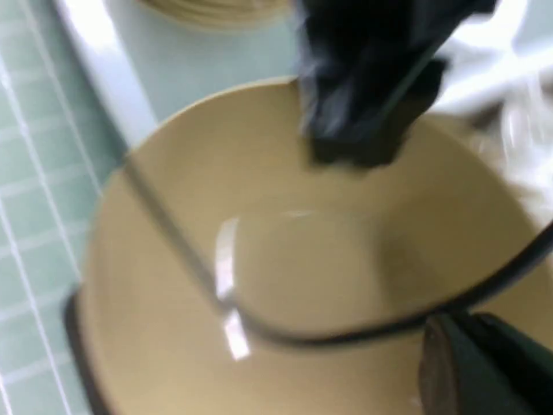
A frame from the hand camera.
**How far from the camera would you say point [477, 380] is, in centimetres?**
8.8 cm

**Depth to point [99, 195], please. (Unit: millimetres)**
461 mm

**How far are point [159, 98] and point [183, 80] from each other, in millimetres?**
30 mm

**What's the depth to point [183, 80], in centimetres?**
50.4 cm

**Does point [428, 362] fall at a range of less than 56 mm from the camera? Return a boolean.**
false

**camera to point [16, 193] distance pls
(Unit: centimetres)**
44.4 cm

